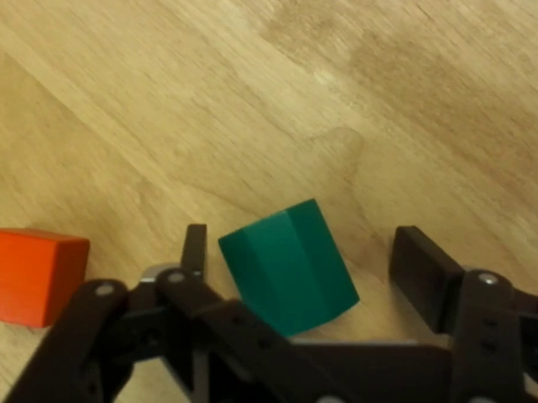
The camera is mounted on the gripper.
If the orange block near (25, 277) should be pushed toward the green block near (289, 269), do the fingers go on its right or left side in the camera image?
Left.

Which way should I push the orange block near (25, 277) to get it farther from the green block near (289, 269): left or right, from the camera's view?
Left.

